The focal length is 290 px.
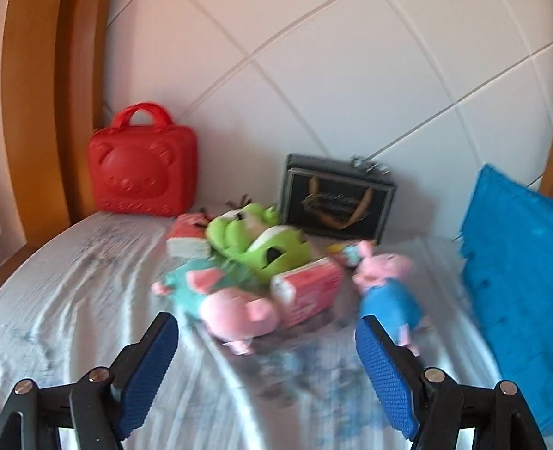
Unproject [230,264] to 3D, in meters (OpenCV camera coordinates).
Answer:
(-0.092, 0.080, 0.563)

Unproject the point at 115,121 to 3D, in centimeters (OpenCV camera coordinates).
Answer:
(-39.2, -25.9, 58.5)

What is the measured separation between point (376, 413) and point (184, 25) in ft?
3.030

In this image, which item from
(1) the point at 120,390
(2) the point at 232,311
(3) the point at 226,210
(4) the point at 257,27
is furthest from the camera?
(3) the point at 226,210

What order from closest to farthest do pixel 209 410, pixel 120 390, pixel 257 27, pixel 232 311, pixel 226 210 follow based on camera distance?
pixel 120 390
pixel 209 410
pixel 232 311
pixel 257 27
pixel 226 210

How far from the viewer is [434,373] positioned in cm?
7.2

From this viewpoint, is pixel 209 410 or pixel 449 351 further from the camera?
pixel 449 351

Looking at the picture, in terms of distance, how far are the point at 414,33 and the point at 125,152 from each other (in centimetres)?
80.3

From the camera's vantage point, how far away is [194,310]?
15.05 inches

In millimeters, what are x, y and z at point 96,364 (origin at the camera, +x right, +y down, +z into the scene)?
(-258, 197, 312)

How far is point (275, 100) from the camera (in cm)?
69.0

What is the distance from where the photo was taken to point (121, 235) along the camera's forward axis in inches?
23.79

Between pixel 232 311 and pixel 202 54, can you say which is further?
pixel 202 54

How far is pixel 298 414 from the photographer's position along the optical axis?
0.306 m

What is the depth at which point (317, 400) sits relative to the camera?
0.327 meters

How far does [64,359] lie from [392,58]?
944mm

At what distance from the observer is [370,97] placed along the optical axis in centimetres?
67.0

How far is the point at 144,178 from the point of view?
2.031ft

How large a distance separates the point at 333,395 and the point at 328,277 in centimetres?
18.7

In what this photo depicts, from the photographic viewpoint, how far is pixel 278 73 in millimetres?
658

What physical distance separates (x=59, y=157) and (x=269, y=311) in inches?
29.29

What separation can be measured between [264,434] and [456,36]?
0.986 m

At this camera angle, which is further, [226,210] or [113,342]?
[226,210]
